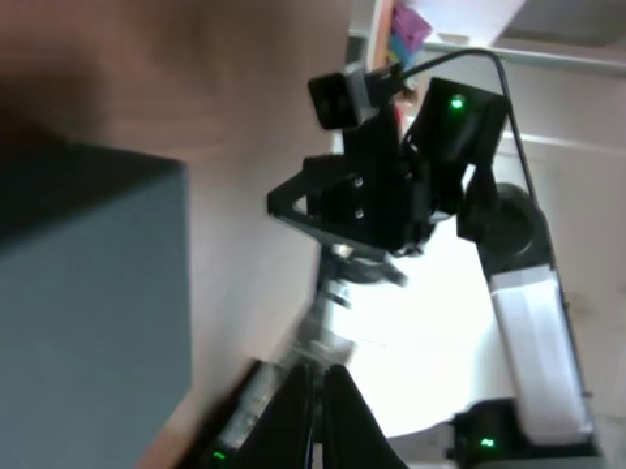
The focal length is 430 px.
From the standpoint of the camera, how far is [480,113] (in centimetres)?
32.9

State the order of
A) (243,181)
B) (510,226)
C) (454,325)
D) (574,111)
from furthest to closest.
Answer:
1. (574,111)
2. (454,325)
3. (243,181)
4. (510,226)

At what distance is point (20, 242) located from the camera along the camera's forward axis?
6.09 inches

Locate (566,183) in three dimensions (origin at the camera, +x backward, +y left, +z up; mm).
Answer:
(-2555, -1548, 314)

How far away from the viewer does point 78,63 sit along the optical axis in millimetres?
262

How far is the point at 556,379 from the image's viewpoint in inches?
14.67

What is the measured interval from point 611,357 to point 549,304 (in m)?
3.02

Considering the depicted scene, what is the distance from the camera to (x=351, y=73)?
0.29 metres

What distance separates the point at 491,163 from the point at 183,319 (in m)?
0.26

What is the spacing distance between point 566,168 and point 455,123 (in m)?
2.65

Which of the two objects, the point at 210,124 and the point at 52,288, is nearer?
the point at 52,288

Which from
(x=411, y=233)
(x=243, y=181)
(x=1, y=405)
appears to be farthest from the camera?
(x=243, y=181)

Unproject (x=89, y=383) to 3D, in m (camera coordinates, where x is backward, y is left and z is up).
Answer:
(-0.210, 0.111, -0.074)

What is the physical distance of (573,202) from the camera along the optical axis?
2572 millimetres

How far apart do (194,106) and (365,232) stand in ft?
0.71

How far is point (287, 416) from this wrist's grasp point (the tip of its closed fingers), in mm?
27

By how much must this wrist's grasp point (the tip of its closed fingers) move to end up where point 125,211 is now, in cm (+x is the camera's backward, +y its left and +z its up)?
(-11.2, 9.1, 4.5)

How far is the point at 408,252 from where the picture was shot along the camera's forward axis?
29.8cm

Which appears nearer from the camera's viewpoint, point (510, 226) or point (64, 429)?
point (64, 429)

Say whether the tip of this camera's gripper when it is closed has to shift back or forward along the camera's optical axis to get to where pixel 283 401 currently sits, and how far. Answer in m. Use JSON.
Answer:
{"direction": "back", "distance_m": 0.021}

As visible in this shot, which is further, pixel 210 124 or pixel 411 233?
pixel 210 124

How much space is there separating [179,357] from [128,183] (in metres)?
0.14

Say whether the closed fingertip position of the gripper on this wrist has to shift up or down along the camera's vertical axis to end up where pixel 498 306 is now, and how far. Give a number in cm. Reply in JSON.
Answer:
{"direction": "down", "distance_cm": 2.9}

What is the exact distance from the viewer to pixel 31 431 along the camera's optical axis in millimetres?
180

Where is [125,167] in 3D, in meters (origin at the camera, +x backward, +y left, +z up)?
(-0.234, 0.103, 0.037)

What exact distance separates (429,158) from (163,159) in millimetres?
203

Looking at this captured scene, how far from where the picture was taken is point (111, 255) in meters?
0.20
